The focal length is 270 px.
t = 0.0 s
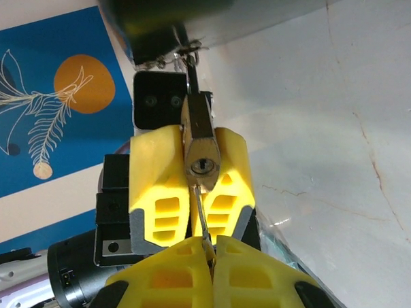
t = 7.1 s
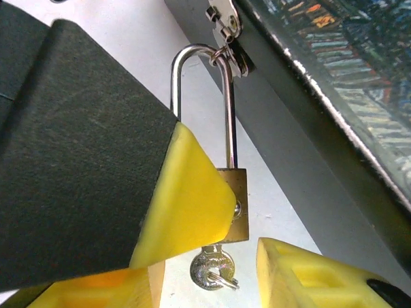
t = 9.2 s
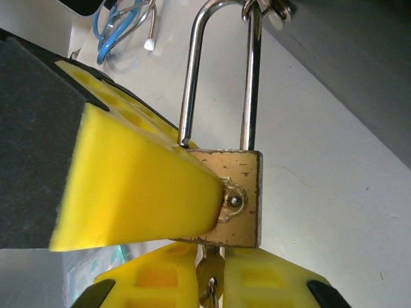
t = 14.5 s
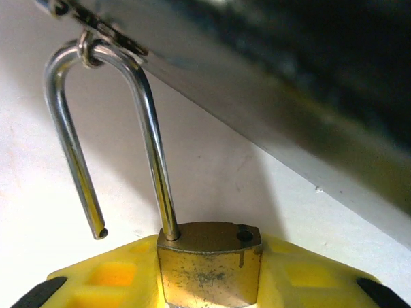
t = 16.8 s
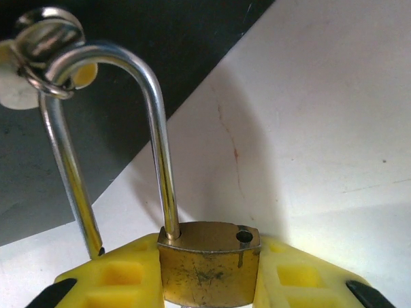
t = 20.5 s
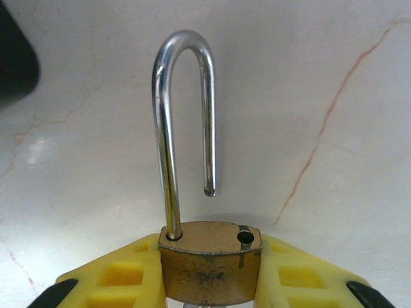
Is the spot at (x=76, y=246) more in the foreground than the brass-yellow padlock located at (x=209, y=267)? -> No
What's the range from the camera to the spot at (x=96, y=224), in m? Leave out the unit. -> 0.112
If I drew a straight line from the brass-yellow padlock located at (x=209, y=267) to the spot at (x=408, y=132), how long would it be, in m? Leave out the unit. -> 0.074
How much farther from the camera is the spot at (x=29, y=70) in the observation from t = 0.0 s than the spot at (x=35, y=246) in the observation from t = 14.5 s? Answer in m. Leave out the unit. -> 0.600
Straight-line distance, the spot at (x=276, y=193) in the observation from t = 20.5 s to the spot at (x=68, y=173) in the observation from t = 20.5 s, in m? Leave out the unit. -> 0.080
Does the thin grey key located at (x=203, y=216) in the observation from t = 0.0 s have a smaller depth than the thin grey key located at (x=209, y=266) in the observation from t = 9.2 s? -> No
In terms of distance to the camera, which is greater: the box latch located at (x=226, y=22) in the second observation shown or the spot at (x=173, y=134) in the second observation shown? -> box latch located at (x=226, y=22) in the second observation shown
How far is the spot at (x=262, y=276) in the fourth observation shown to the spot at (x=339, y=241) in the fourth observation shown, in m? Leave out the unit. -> 0.029
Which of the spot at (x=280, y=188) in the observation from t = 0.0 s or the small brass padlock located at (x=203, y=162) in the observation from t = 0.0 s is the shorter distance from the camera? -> small brass padlock located at (x=203, y=162) in the observation from t = 0.0 s
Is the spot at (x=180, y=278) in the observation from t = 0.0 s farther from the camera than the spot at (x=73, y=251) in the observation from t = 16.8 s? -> No
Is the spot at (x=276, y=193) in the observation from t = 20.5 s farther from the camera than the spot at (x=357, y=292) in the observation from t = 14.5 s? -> Yes
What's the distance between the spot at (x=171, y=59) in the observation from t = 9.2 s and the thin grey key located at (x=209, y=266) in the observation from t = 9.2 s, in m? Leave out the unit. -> 0.234
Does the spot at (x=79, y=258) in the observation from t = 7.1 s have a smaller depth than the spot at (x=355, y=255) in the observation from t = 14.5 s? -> Yes
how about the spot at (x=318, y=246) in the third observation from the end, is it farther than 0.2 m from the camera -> No
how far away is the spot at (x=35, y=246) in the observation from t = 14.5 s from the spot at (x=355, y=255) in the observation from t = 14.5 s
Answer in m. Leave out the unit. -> 0.131
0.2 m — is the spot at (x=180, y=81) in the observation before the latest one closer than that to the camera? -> Yes
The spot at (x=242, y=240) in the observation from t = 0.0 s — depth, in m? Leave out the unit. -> 0.162
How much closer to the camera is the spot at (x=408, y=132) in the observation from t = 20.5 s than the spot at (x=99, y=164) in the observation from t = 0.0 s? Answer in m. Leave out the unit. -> 0.714
